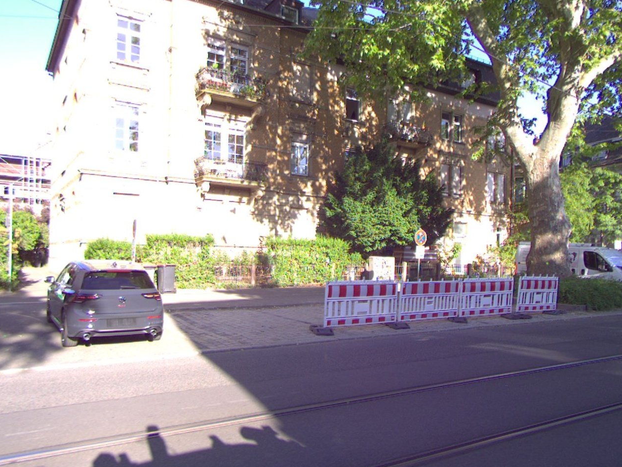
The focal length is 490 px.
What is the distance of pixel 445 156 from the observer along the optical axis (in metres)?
32.7

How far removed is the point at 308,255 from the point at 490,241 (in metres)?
18.6

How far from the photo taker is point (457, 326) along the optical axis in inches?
475

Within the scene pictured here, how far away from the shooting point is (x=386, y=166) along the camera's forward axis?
82.2ft

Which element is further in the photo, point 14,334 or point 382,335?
point 382,335

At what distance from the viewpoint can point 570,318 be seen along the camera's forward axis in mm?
14217

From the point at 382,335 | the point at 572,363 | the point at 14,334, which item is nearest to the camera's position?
the point at 572,363

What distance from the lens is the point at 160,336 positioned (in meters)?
9.16

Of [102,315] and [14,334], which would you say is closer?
[102,315]

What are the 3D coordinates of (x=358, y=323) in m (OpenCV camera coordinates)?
(1.07, 1.99, 11.24)

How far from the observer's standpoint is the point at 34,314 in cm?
1079

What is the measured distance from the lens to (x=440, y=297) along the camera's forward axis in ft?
41.8

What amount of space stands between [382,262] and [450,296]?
11.4 m

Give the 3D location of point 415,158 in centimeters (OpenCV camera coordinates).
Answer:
(538, -373, 2595)

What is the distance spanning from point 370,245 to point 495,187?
571 inches

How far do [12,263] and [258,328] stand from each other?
10.9 m

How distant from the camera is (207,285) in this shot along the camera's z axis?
19339 mm

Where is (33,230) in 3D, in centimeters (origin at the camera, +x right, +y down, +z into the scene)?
(-2120, -27, 3576)

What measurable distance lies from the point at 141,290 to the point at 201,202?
14462 millimetres

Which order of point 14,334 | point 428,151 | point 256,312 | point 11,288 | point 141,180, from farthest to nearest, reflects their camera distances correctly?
1. point 428,151
2. point 141,180
3. point 11,288
4. point 256,312
5. point 14,334

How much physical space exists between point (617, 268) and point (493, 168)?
17147mm

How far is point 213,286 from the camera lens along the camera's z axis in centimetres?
1942
